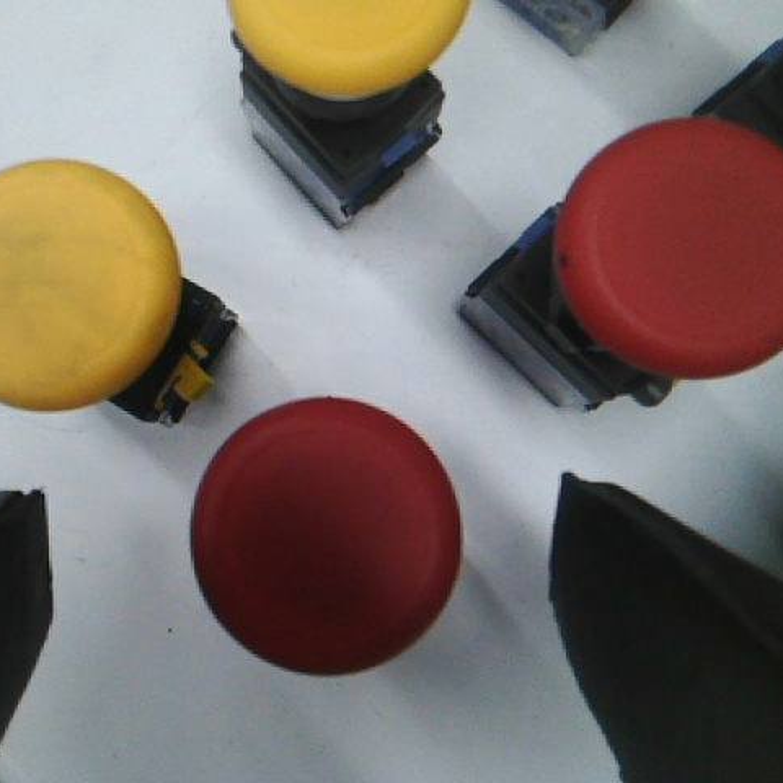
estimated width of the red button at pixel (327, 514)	3.8 cm
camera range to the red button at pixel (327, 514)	11.2 cm
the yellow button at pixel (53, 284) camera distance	11.7 cm
